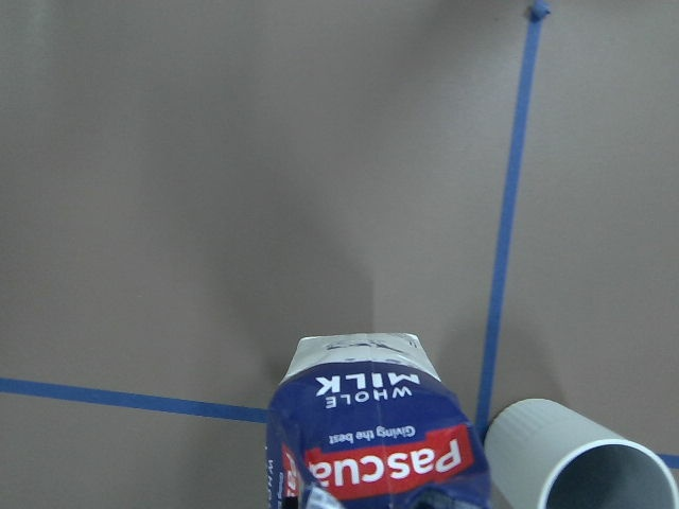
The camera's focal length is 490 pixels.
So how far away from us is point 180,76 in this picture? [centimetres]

35.0 cm

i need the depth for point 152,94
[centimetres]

34.9 cm

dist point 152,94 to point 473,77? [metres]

0.233 m

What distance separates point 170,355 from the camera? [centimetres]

34.9 cm

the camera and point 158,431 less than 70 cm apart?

Yes

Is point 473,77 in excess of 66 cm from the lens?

No

